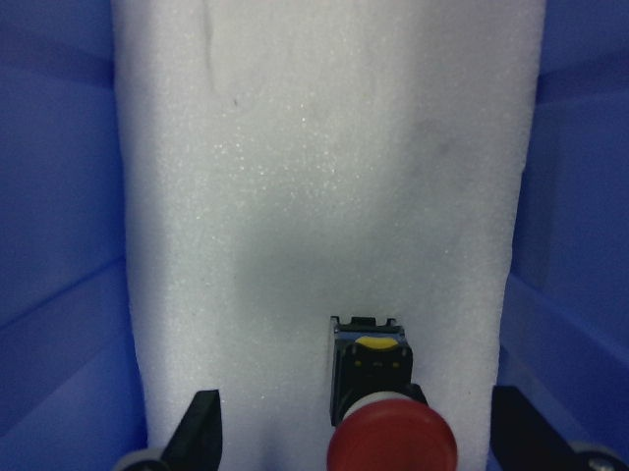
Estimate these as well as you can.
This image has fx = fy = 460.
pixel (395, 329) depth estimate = 193 mm
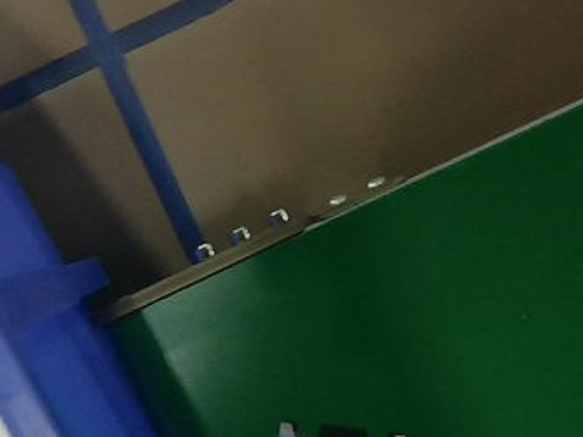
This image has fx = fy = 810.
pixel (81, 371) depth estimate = 253 mm
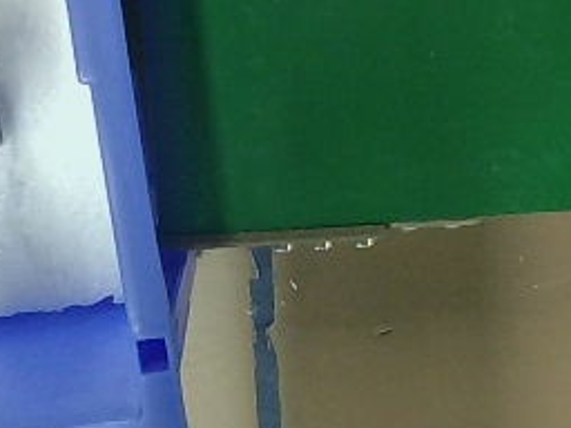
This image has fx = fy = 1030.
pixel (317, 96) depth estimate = 348 mm
